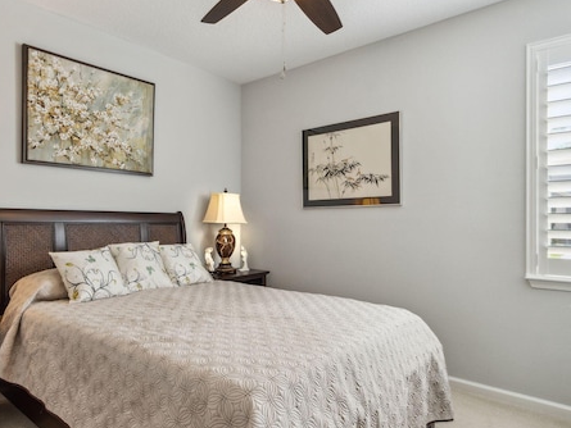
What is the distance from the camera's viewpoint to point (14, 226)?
246cm

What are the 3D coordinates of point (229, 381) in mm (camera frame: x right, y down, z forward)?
(-177, 521, 1181)

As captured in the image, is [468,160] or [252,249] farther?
[252,249]

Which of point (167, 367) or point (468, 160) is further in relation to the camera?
point (468, 160)

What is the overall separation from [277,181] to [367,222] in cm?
106

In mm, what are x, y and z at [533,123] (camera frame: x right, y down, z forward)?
(1541, -559, 2716)

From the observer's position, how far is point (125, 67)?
3.23 metres

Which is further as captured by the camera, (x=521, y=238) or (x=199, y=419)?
(x=521, y=238)

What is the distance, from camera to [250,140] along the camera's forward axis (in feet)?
14.0

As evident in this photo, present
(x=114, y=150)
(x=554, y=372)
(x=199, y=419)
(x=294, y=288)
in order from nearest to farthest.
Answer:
(x=199, y=419)
(x=554, y=372)
(x=114, y=150)
(x=294, y=288)

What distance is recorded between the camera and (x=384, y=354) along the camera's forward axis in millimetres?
1728

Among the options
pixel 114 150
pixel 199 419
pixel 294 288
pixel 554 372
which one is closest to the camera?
pixel 199 419

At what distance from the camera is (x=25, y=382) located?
73.7 inches

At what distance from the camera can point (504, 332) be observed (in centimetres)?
279

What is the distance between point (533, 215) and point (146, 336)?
246 centimetres

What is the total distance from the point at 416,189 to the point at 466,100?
2.26 ft

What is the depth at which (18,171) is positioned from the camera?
2585 mm

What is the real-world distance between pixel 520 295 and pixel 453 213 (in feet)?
2.24

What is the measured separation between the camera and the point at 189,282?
299 cm

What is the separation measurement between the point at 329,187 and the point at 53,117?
2296 millimetres

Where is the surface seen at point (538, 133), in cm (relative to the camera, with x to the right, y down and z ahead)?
(156, -49, 270)

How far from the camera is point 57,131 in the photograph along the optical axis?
108 inches

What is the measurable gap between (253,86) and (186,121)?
2.97 ft
